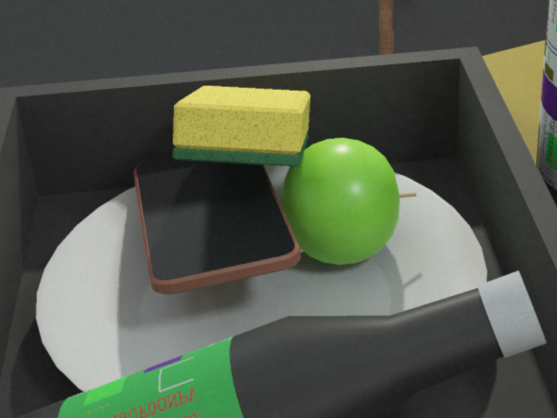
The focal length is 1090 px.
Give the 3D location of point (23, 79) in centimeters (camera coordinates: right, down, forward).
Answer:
(-54.0, -27.3, 232.9)

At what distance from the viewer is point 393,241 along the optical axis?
623 mm

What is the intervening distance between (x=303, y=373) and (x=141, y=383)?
2.69 inches

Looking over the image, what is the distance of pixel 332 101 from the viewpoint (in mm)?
682

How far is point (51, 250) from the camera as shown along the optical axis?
656 mm

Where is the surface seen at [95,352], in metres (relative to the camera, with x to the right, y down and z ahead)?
(-0.092, 0.072, 0.554)

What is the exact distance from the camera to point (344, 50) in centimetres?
234.6

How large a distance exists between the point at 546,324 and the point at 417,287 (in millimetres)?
87

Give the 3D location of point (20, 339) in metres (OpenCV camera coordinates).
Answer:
(-0.138, 0.070, 0.590)

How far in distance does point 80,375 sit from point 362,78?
0.860 feet

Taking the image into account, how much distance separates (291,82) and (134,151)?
10.9 centimetres

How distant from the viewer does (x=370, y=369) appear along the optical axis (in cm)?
41.4

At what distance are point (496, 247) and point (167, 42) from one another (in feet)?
6.237

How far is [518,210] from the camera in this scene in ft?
1.817

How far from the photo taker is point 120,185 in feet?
2.317

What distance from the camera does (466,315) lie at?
41.4cm

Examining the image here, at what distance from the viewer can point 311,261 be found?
2.041 feet
